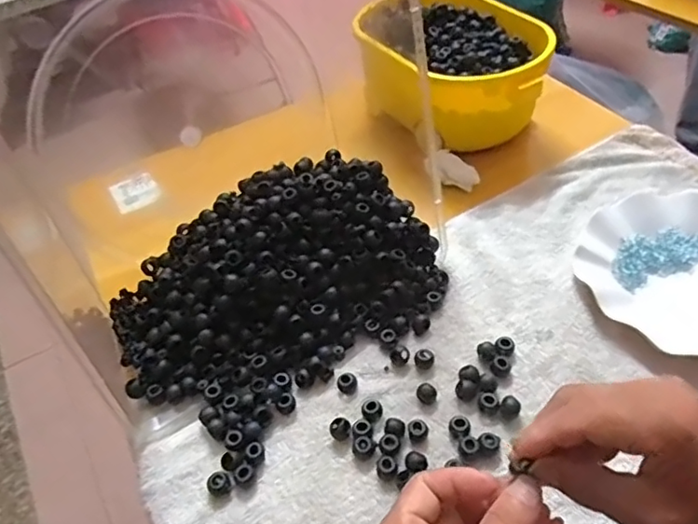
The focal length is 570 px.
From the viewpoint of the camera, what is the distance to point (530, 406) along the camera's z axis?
0.425m

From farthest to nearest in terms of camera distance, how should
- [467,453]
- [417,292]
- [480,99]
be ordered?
1. [480,99]
2. [417,292]
3. [467,453]

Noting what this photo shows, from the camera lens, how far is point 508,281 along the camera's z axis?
1.659 ft

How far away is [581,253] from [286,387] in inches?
10.73

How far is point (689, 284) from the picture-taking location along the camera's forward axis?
478mm

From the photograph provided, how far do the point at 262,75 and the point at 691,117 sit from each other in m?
1.007

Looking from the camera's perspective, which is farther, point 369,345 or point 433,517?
point 369,345

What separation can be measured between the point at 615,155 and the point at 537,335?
25.5 cm

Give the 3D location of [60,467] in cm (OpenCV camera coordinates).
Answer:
(-50.5, 35.9, 99.9)

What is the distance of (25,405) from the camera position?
3.408 feet

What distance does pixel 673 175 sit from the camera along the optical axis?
1.857 ft

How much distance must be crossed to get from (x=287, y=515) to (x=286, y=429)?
0.062 m

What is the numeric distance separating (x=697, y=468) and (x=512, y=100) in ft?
1.330

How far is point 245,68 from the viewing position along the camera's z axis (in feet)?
4.370

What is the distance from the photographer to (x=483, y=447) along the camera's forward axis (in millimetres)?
394

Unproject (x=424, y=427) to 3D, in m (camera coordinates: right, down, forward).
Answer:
(0.054, 0.118, 0.408)

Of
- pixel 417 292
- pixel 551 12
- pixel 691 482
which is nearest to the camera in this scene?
pixel 691 482

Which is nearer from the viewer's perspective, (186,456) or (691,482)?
(691,482)

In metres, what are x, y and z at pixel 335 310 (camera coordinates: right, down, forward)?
(-0.012, 0.040, 0.469)

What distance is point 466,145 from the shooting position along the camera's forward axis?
622mm

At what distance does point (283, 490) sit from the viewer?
39.5 centimetres

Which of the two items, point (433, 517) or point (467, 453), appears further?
point (467, 453)

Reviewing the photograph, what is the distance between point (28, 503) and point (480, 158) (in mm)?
886
